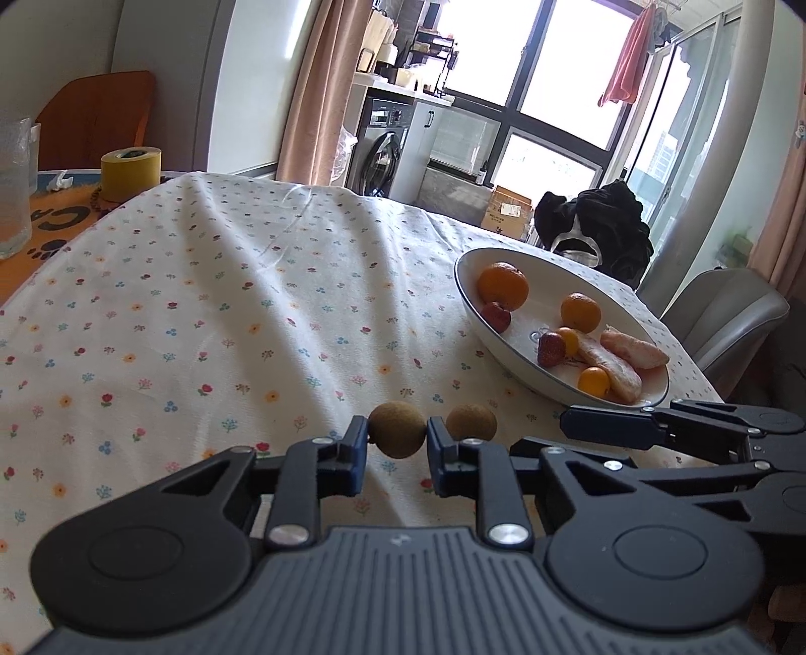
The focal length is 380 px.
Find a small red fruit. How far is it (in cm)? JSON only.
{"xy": [499, 317], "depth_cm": 27.9}
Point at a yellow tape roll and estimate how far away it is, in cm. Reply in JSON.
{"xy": [130, 171], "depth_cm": 31.6}
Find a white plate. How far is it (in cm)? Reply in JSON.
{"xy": [552, 282], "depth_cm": 35.9}
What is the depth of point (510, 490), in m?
0.074
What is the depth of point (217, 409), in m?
0.173
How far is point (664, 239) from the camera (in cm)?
111.6
